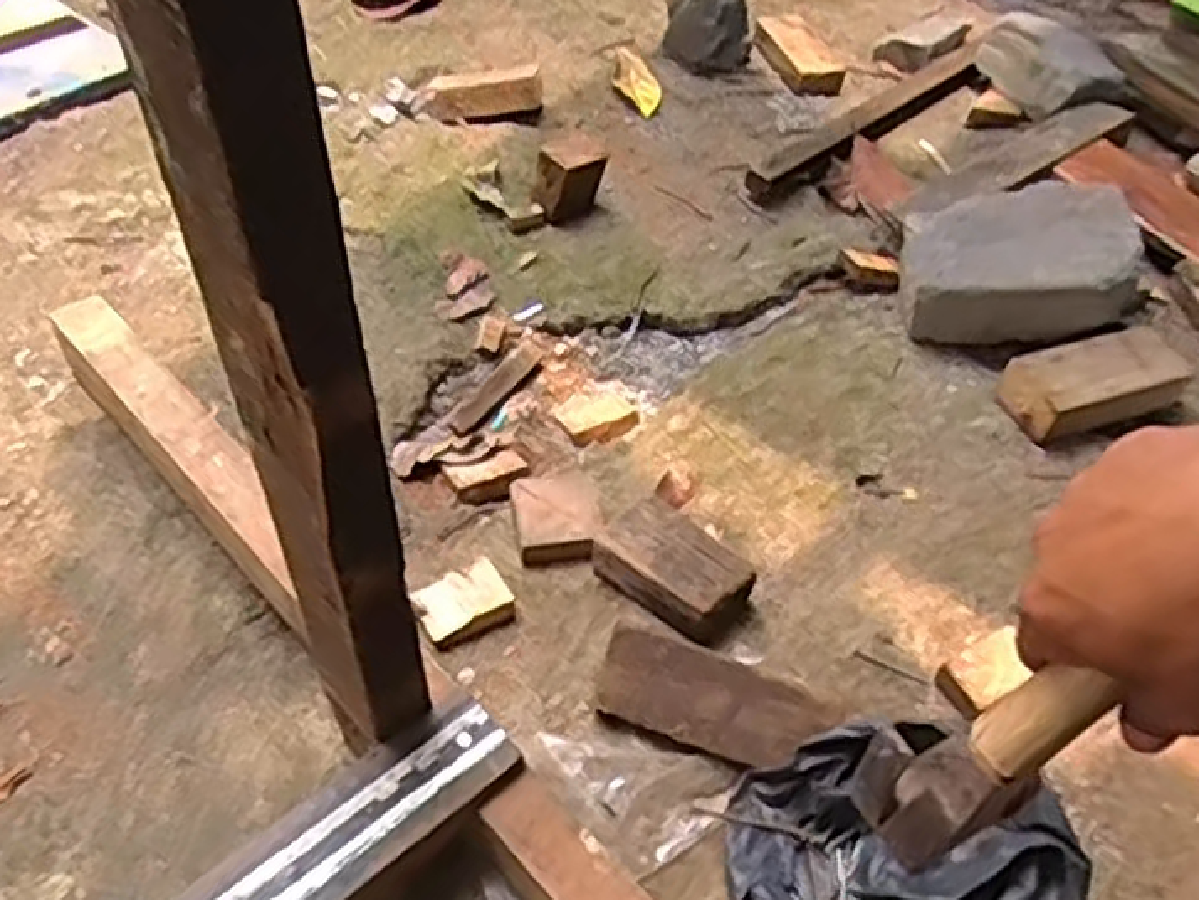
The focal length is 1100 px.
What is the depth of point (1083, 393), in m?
0.884
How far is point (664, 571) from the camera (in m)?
0.722
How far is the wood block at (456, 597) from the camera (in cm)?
72.4
